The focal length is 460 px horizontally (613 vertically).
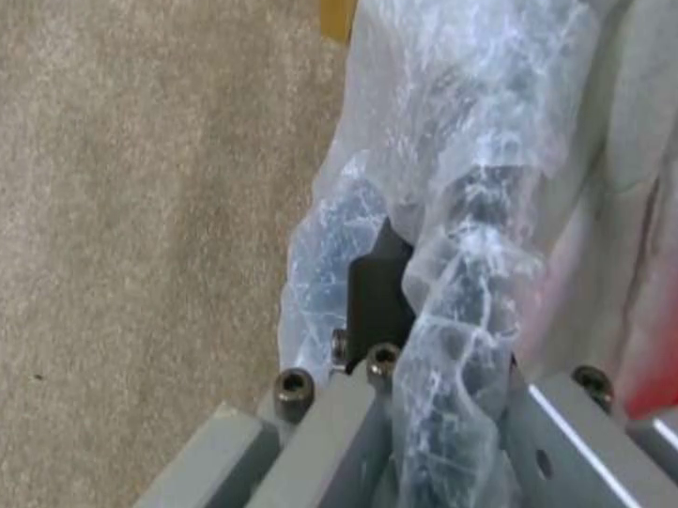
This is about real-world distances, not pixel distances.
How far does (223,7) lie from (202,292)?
0.604 ft

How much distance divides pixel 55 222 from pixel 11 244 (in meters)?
0.035

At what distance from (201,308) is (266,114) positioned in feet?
0.414

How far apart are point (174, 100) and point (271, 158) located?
89 millimetres

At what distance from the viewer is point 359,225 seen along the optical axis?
157 millimetres

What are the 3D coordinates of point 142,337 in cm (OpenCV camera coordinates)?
(-14.6, 4.6, 34.8)

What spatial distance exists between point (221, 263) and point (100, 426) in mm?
124

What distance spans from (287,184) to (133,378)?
0.516ft

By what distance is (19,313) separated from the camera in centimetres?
35.4

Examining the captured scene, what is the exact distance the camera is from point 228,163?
1.208 ft

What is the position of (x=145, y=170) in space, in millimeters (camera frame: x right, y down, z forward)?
(-153, -50, 369)

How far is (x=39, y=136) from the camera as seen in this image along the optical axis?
37.6 centimetres

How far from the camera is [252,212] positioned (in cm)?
36.1

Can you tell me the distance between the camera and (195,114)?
0.376 metres

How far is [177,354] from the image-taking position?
0.345 metres

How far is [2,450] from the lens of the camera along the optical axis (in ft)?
1.130

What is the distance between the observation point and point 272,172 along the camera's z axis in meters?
0.366

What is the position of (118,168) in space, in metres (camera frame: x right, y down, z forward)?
(-0.173, -0.051, 0.370)
